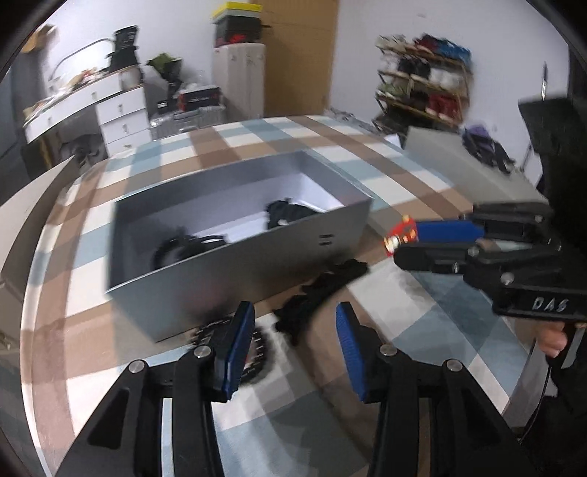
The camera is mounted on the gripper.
From the viewpoint of this photo, point <149, 112> is 1.158m away.
The camera is separated from point <244, 317> by 0.099m.
Comparing point <446, 332> with point <423, 369>, the nearer to the camera is point <423, 369>.
Point <239, 139> and point <267, 92> differ in depth, and the closer of them is point <239, 139>.
The 3D distance between point <244, 317> and point <423, 369> comes to 0.080m.
The Euclidean distance from point <239, 139> to point <359, 76> measures 1.958m.
Measured in 3D, the distance from point <446, 332> to point <267, 92> is 2.238m.
